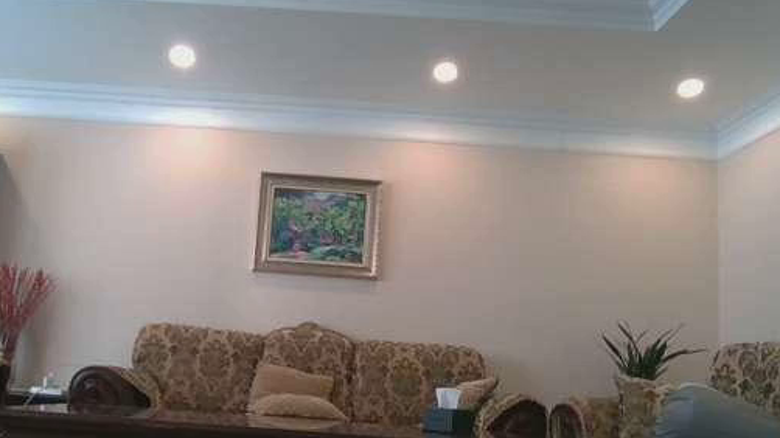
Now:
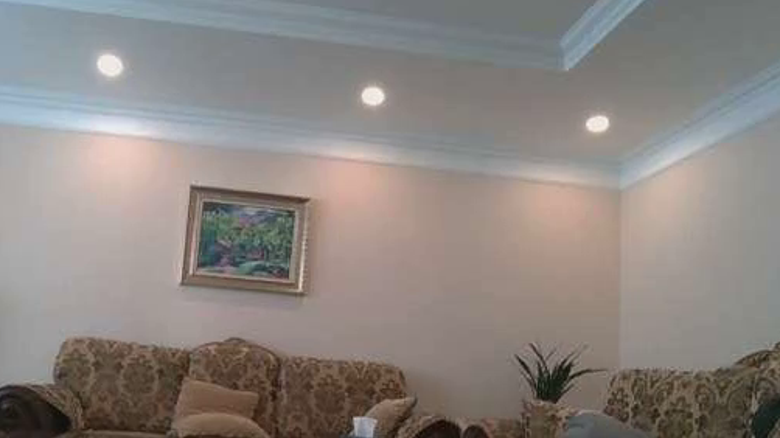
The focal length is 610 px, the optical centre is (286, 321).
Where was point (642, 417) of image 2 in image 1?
[752, 393]
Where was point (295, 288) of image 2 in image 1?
[368, 272]
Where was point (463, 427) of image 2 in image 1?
[550, 407]
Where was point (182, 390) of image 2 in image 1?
[257, 374]
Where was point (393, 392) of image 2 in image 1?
[473, 374]
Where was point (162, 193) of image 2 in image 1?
[234, 181]
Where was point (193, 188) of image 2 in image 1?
[264, 175]
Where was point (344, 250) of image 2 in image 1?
[417, 233]
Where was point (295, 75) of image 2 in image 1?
[366, 54]
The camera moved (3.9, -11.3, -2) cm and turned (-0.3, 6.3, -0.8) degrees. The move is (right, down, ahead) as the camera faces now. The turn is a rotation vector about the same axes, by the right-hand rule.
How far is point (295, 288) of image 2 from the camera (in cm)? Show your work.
In image 1: (368, 272)
Lens distortion: small
With the camera's turn undone = (368, 272) rotated by (0.3, -6.3, 0.8) degrees = (301, 270)
Parallax in y = 270 − 288 = -18 px
Pixels from centre = 270 − 321 = -51 px
Depth = (focal length × move down − pixels from centre × move ahead) / parallax = (610 × (-11.3) − (-51) × (-2)) / (-18) = (-6893 − 102) / (-18) = -6995 / (-18) = 388.6 cm
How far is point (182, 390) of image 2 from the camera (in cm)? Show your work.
In image 1: (257, 374)
Lens distortion: small
With the camera's turn undone = (257, 374) rotated by (0.3, -6.3, 0.8) degrees = (188, 370)
Parallax in y = 370 − 390 = -20 px
Pixels from centre = 370 − 321 = 49 px
Depth = (focal length × move down − pixels from centre × move ahead) / parallax = (610 × (-11.3) − 49 × (-2)) / (-20) = (-6893 − (-98)) / (-20) = -6795 / (-20) = 339.8 cm
